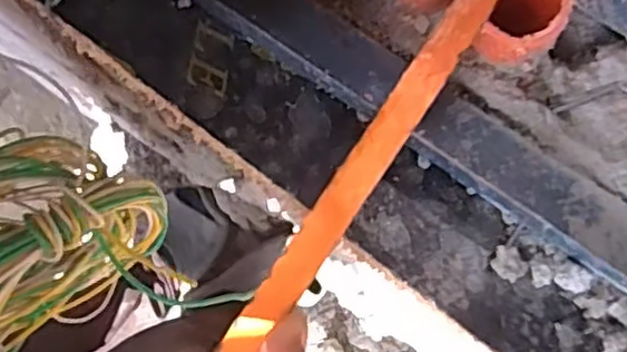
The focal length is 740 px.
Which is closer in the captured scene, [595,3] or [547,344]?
[547,344]

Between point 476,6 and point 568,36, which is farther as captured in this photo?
point 568,36

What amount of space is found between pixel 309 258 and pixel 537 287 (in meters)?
0.076

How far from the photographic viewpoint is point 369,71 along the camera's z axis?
25.5 cm

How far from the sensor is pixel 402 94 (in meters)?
0.232

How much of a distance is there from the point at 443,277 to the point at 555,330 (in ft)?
0.127

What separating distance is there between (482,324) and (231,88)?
116 mm

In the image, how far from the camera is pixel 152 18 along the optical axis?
0.871 feet

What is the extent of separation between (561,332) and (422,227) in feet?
0.180

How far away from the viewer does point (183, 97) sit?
0.255m

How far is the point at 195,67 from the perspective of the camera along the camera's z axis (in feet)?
0.847

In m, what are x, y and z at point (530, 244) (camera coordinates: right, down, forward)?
(0.071, 0.022, 0.239)

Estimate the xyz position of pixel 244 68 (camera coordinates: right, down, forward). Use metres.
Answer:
(-0.024, -0.038, 0.261)

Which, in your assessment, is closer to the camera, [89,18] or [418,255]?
[418,255]

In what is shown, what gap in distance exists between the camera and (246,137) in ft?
0.821

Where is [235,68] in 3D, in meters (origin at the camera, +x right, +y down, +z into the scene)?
(-0.027, -0.038, 0.260)

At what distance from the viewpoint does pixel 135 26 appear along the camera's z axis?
10.41 inches

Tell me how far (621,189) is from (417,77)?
0.078m

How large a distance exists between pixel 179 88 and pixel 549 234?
0.133 meters

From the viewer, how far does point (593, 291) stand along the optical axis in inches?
9.15

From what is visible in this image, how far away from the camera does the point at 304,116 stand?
0.832ft
